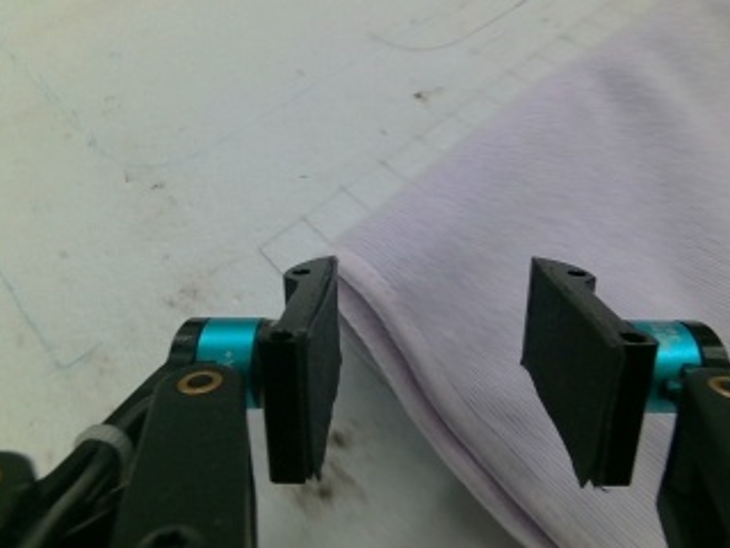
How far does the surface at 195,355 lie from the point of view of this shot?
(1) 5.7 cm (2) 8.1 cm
2
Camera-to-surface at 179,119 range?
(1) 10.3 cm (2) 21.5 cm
2
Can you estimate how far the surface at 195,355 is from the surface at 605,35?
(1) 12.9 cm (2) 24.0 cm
2
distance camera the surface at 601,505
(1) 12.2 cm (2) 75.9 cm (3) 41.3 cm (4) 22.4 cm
1
